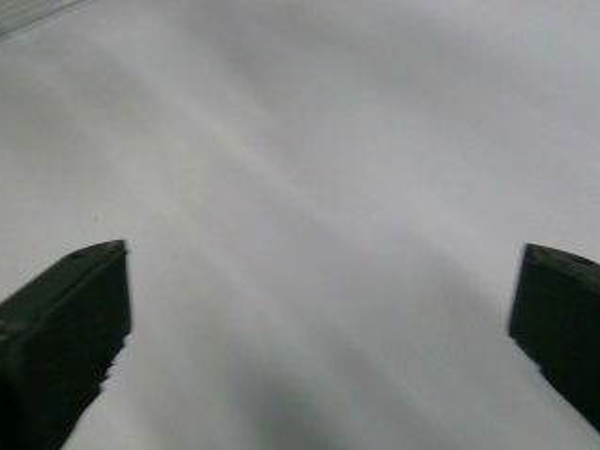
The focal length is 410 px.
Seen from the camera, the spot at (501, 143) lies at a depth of 7.5 inches.
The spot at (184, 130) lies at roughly 7.7 inches from the camera.
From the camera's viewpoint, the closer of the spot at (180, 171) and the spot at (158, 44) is the spot at (180, 171).
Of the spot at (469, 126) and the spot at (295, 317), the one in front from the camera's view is the spot at (295, 317).
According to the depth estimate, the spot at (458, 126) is 7.8 inches from the camera.
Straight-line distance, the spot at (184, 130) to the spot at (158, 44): 3.1 inches.
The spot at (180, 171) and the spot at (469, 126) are 5.4 inches apart.
